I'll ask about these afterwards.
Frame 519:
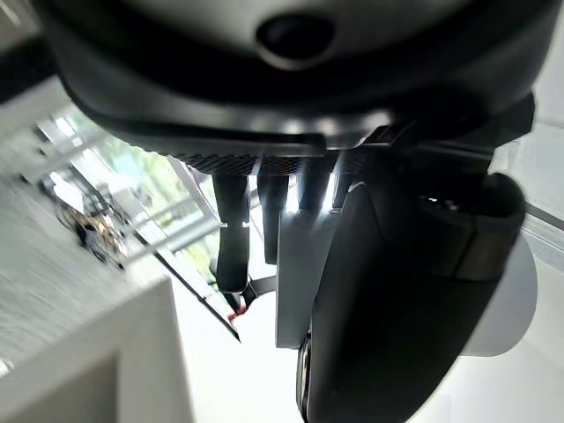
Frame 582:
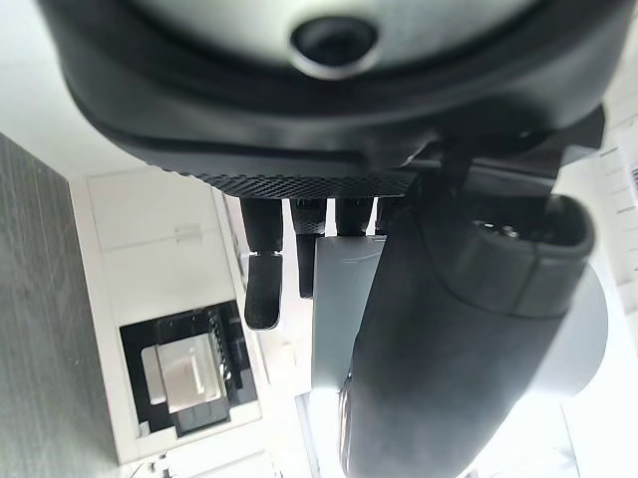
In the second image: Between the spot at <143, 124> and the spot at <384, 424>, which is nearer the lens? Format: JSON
{"answer": "spot at <143, 124>"}
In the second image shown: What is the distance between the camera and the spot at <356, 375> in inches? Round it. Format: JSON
{"answer_in": 3}
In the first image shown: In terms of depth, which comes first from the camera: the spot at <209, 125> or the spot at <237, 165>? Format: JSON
{"answer": "spot at <209, 125>"}
